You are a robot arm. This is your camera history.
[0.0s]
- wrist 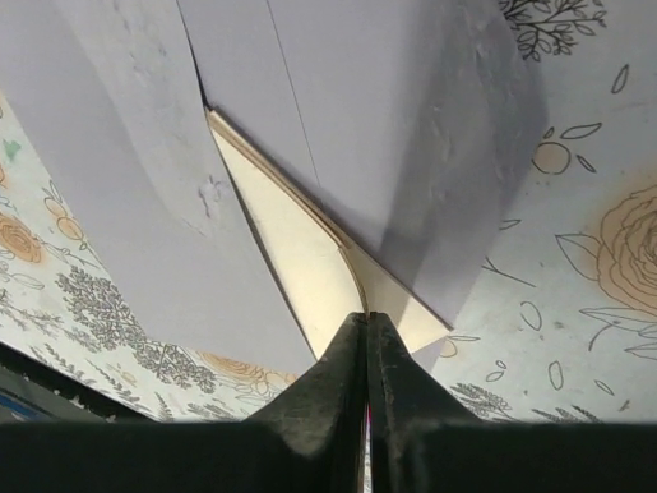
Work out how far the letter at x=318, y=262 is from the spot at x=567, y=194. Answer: 76 millimetres
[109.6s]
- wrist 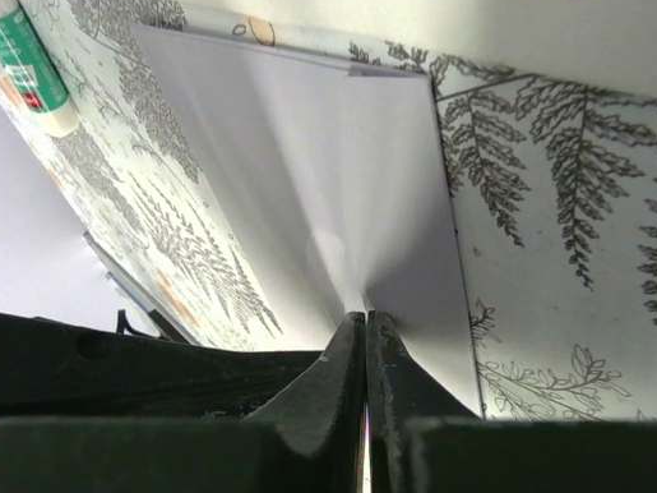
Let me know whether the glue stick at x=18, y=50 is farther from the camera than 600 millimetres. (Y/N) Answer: N
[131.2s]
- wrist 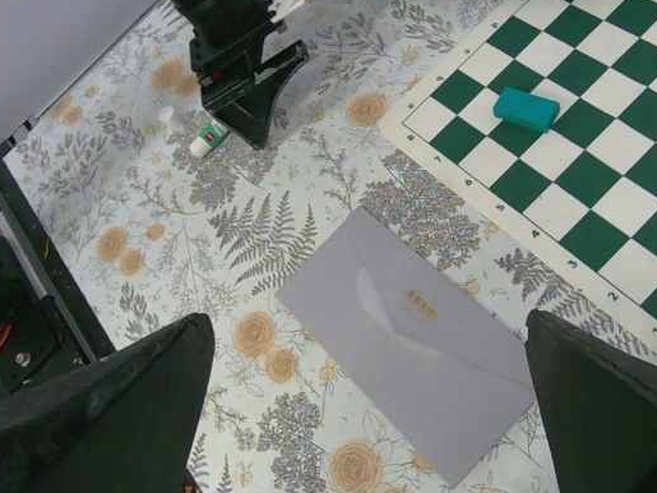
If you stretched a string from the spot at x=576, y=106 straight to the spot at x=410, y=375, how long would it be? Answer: 262 millimetres
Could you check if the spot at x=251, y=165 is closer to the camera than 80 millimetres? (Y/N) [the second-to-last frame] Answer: N
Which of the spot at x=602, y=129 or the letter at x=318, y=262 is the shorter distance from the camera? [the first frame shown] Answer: the spot at x=602, y=129
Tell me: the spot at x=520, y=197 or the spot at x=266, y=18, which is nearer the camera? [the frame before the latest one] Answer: the spot at x=520, y=197
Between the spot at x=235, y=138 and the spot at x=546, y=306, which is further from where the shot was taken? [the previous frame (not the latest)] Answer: the spot at x=235, y=138
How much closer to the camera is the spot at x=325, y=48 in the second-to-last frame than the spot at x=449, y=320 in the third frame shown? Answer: 322 millimetres
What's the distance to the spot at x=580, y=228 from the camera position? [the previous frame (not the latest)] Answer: 77 millimetres
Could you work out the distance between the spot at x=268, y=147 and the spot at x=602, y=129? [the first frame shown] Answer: 84 millimetres
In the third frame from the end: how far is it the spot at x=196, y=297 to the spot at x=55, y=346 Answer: 139 millimetres
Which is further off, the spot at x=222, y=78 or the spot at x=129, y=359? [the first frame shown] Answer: the spot at x=129, y=359
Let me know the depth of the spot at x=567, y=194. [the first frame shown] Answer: 122 millimetres
